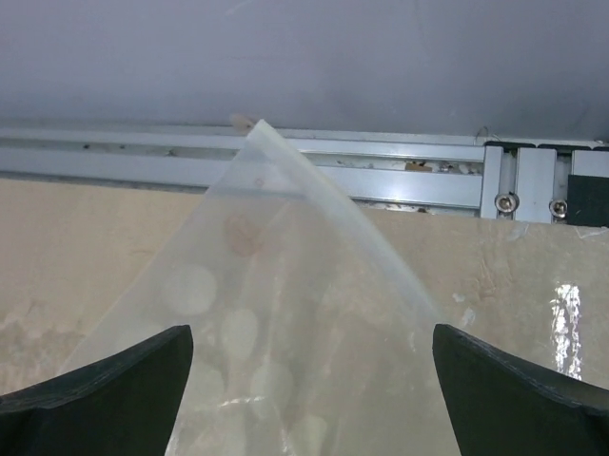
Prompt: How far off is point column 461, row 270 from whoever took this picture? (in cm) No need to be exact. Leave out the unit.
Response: 22

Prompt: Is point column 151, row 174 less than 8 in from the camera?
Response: no

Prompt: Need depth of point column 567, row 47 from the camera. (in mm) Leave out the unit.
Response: 187

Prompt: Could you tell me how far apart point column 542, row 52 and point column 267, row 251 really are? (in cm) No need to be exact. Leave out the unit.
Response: 18

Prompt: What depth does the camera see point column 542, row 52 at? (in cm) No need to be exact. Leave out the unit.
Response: 19

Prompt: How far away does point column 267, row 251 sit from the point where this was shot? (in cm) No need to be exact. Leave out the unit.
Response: 26

